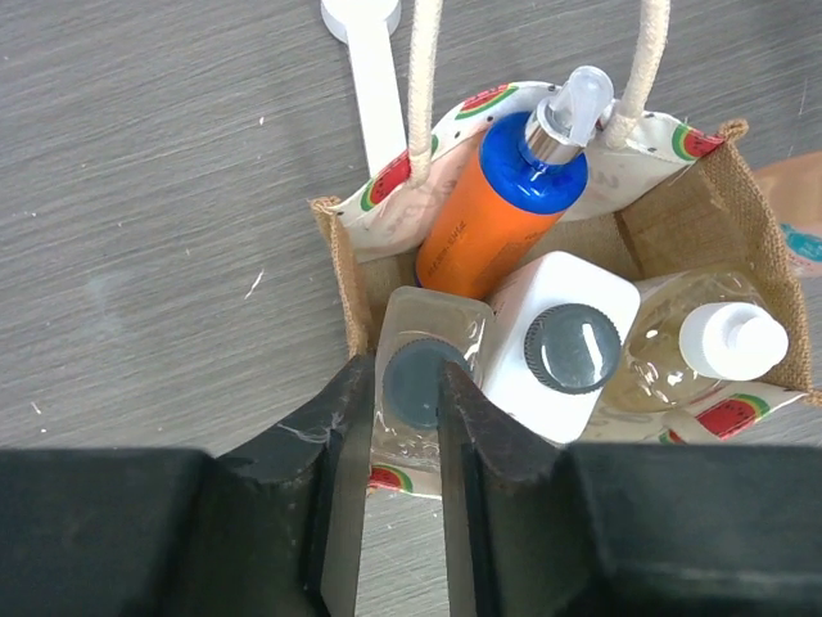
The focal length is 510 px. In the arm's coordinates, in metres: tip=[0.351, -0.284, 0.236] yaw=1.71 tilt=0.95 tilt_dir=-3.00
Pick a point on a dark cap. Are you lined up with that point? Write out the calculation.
Dark cap: pixel (416, 383)
Where the gripper would land, going straight down: (404, 363)
Gap right in the picture ≈ 0.004 m
Gap up in the picture ≈ -0.008 m
Picture right, in the arm's axes = (cos(yaw), sin(yaw)) = (cos(1.71), sin(1.71)) = (-0.139, 0.990)
Picture up, in the arm's axes = (-sin(yaw), cos(yaw)) = (-0.990, -0.139)
Move = gap right · picture right + gap up · picture up = 0.004 · (-0.139, 0.990) + (-0.008) · (-0.990, -0.139) = (0.007, 0.005) m
Target = tip + move = (0.351, -0.284) + (0.007, 0.005) = (0.358, -0.279) m
Distance to move = √(0.007² + 0.005²) = 0.009 m
Lined up (within 0.02 m)? 0.009 < 0.02, so yes
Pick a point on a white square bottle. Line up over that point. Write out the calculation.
White square bottle: pixel (565, 289)
Where the gripper would land, going straight down: (404, 363)
Gap right in the picture ≈ 0.066 m
Gap up in the picture ≈ 0.030 m
Picture right, in the arm's axes = (cos(yaw), sin(yaw)) = (cos(1.71), sin(1.71)) = (-0.139, 0.990)
Picture up, in the arm's axes = (-sin(yaw), cos(yaw)) = (-0.990, -0.139)
Move = gap right · picture right + gap up · picture up = 0.066 · (-0.139, 0.990) + 0.030 · (-0.990, -0.139) = (-0.039, 0.061) m
Target = tip + move = (0.351, -0.284) + (-0.039, 0.061) = (0.312, -0.223) m
Distance to move = √((-0.039)² + 0.061²) = 0.072 m
Lined up before moving (within 0.02 m)? 0.072 ≥ 0.02, so no
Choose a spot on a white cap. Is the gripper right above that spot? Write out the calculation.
White cap: pixel (732, 342)
Where the gripper would land, going straight down: (404, 363)
Gap right in the picture ≈ 0.122 m
Gap up in the picture ≈ 0.009 m
Picture right, in the arm's axes = (cos(yaw), sin(yaw)) = (cos(1.71), sin(1.71)) = (-0.139, 0.990)
Picture up, in the arm's axes = (-sin(yaw), cos(yaw)) = (-0.990, -0.139)
Move = gap right · picture right + gap up · picture up = 0.122 · (-0.139, 0.990) + 0.009 · (-0.990, -0.139) = (-0.026, 0.120) m
Target = tip + move = (0.351, -0.284) + (-0.026, 0.120) = (0.325, -0.164) m
Distance to move = √((-0.026)² + 0.120²) = 0.123 m
Lined up (within 0.02 m)? 0.123 ≥ 0.02, so no
